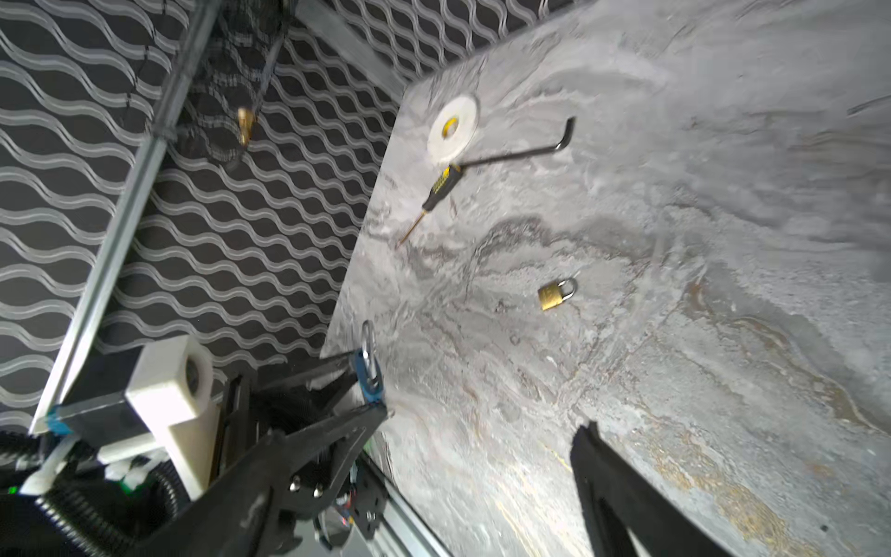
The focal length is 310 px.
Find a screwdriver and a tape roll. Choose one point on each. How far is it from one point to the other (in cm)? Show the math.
Screwdriver: at (453, 172), depth ≈ 51.6 cm
Tape roll: at (456, 120), depth ≈ 57.4 cm
Gap across the image ≈ 10.7 cm
Depth gap = 57.4 − 51.6 = 5.8 cm
Straight-line distance = √(gap across the image² + depth gap²) = √(10.7² + 5.8²) = 12.2 cm
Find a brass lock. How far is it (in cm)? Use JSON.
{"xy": [552, 296], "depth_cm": 35.4}
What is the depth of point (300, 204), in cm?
70.9
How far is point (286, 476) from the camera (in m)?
0.10
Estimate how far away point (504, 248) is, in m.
0.43
